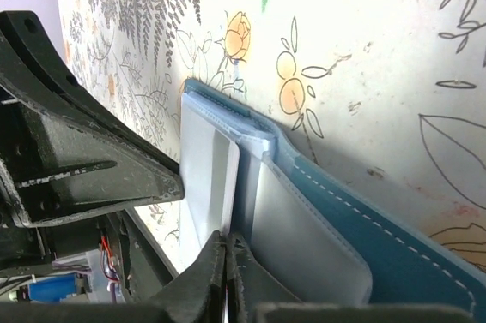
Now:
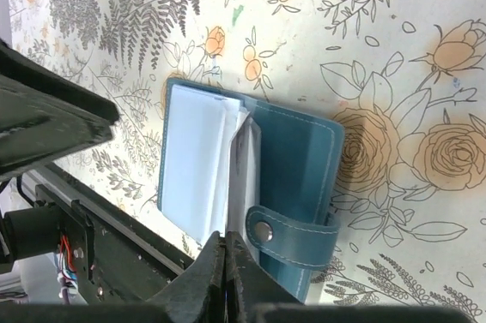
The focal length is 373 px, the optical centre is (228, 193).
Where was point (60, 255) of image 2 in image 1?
[102, 253]
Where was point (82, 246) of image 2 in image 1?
[118, 253]
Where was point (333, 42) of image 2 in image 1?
[457, 71]
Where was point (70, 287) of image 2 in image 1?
[116, 284]
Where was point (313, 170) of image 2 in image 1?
out of view
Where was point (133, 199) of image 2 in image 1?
[158, 223]
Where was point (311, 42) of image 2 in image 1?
[403, 63]
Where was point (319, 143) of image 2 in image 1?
hidden
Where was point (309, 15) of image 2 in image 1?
[404, 3]
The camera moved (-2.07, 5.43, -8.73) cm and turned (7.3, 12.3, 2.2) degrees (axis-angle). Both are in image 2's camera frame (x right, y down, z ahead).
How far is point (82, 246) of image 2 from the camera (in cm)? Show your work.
Same point in image 1: (118, 253)
Lens distortion: small
With the camera's turn undone = (118, 253) rotated by (-7.3, -12.3, -2.2) degrees = (22, 318)
Disparity in y = 318 - 246 = 72 px
Pixels from centre = 318 - 193 = 125 px
Depth = (focal length * move down - pixels from centre * move ahead) / disparity = (373 * 5.43 - 125 * (-8.73)) / 72 = (2025.39 - (-1091.25)) / 72 = 3116.64 / 72 = 43.3 cm
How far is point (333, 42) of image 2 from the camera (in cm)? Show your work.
Same point in image 1: (457, 71)
Lens distortion: small
With the camera's turn undone = (457, 71) rotated by (-7.3, -12.3, -2.2) degrees = (350, 125)
Disparity in y = 125 - 42 = 83 px
Pixels from centre = 125 - 193 = -68 px
Depth = (focal length * move down - pixels from centre * move ahead) / disparity = (373 * 5.43 - (-68) * (-8.73)) / 83 = (2025.39 - 593.64) / 83 = 1431.75 / 83 = 17.2 cm
